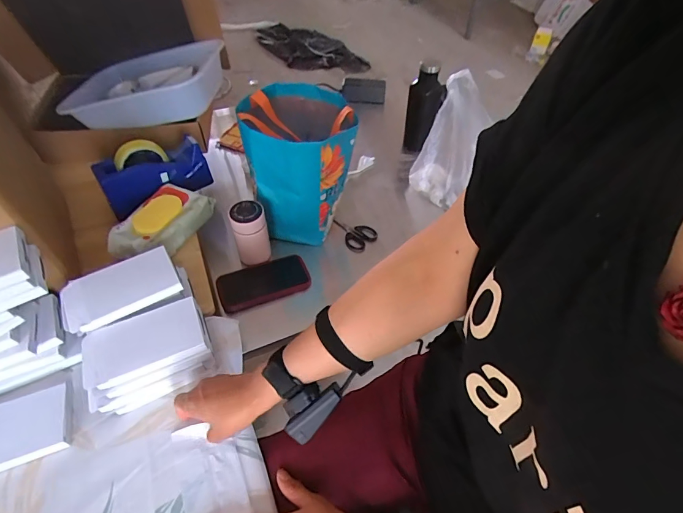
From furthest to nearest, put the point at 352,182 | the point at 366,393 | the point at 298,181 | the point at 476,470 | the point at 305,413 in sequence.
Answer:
the point at 352,182
the point at 298,181
the point at 366,393
the point at 305,413
the point at 476,470

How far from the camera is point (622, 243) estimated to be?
0.19 meters

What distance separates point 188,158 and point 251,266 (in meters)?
0.27

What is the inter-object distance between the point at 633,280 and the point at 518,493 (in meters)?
0.18

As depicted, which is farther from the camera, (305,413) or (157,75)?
(157,75)

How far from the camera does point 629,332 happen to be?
0.18m

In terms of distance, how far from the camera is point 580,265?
212 mm

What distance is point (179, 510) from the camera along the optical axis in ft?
1.54

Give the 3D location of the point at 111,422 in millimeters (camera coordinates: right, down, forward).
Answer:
(-318, 230, 535)

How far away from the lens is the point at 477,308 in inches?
11.45

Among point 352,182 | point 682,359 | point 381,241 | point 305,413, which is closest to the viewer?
point 682,359

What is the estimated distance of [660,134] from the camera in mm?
183

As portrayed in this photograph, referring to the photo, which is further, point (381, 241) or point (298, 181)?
point (381, 241)

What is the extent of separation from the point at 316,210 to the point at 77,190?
61.3cm

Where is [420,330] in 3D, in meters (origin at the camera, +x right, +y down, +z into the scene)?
(0.079, 0.074, 0.389)

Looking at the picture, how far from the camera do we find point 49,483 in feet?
1.60

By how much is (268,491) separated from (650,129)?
1.707ft

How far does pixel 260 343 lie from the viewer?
0.68m

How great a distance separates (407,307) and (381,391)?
205 millimetres

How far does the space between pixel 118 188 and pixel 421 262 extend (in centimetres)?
65.9

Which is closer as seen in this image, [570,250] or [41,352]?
[570,250]

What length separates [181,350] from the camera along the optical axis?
527 mm

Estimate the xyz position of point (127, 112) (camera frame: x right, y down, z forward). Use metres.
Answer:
(-0.487, -0.327, 0.877)
